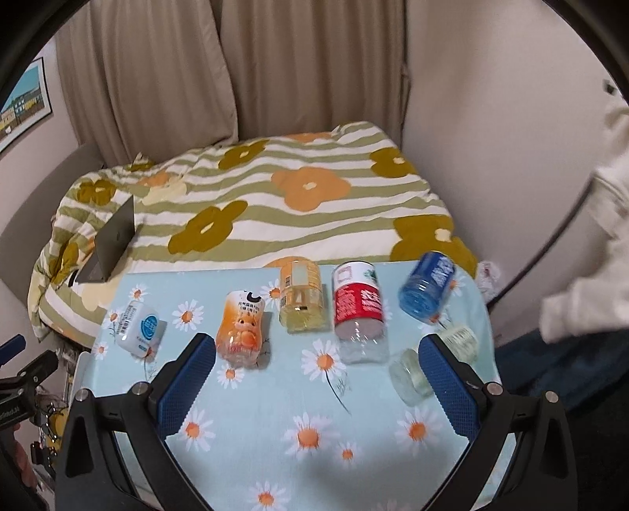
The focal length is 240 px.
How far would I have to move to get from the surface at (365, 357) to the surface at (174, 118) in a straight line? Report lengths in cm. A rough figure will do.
It comes to 158cm.

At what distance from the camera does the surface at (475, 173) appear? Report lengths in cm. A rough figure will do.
I'd estimate 70cm.

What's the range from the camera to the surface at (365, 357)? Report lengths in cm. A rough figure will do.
I'd estimate 30cm.

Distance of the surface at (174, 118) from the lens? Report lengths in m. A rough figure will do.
Looks like 1.08m.

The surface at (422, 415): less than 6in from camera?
no

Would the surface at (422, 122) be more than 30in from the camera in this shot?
yes

